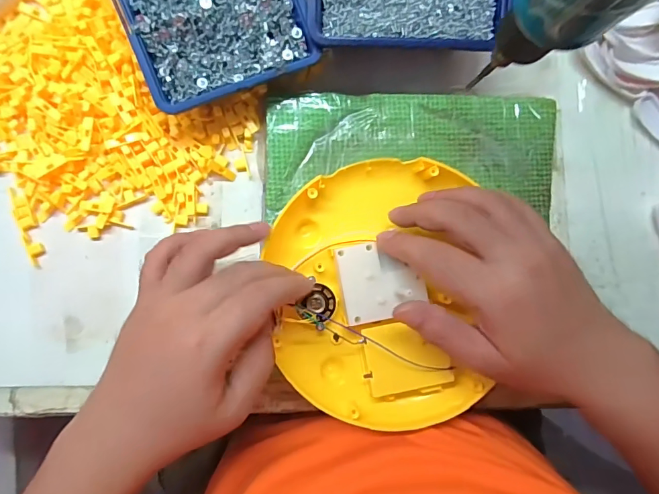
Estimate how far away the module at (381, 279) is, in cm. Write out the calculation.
Edges: (343, 301), (425, 284)
True size ≈ 5.6 cm
Size in the image = √((425 − 343)² + (301 − 284)²) = 84 px
Focal length ≈ 430 px
Depth = focal length × true size / size in the image = 430 × 5.6 / 84 = 28.7 cm
